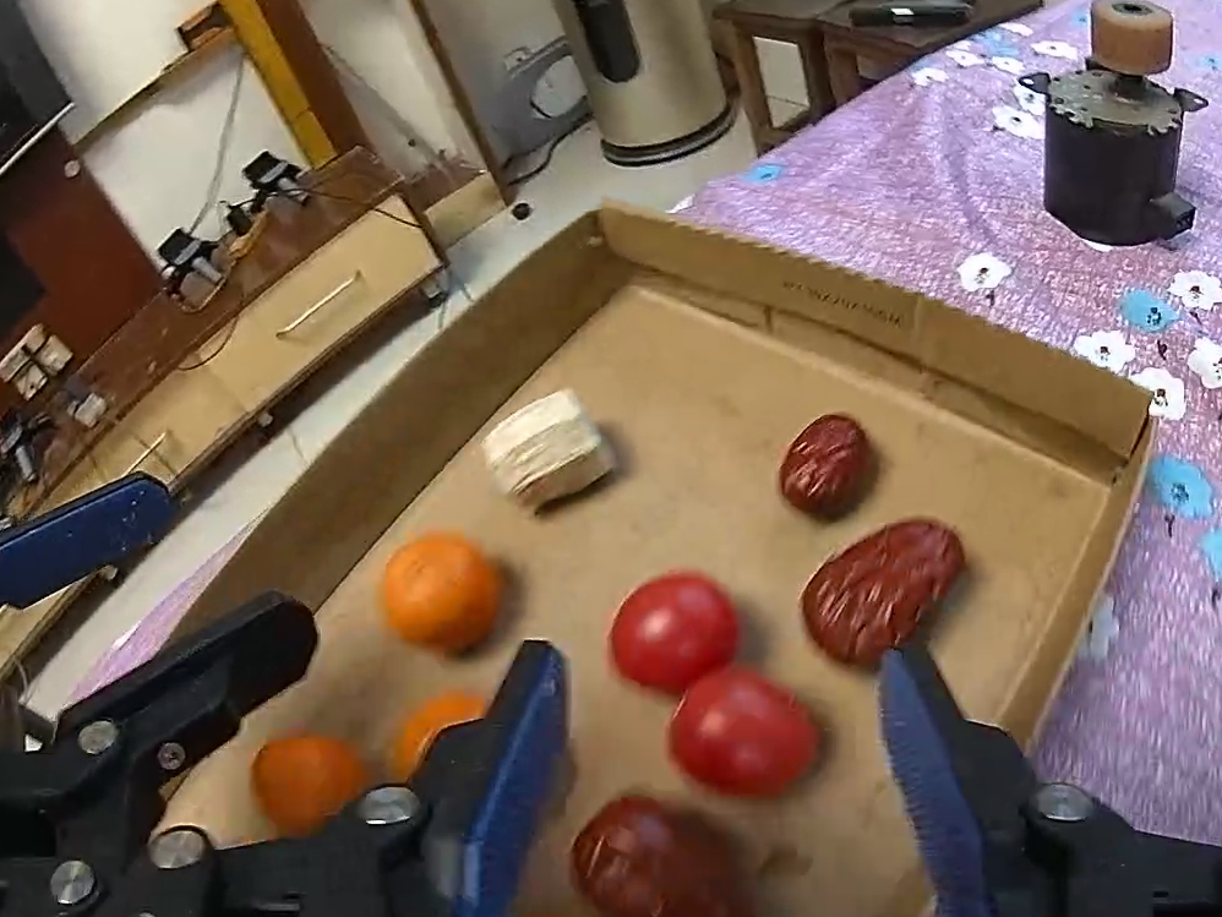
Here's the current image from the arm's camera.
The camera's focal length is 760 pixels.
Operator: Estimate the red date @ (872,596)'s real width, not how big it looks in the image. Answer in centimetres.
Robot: 2.5 cm.
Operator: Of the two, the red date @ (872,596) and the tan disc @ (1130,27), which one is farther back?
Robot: The tan disc.
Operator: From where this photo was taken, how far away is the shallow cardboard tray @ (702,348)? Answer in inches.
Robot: 10.2 in.
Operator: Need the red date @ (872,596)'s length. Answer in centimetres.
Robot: 4.4 cm.
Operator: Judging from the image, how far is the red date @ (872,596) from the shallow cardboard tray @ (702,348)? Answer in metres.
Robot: 0.121 m.
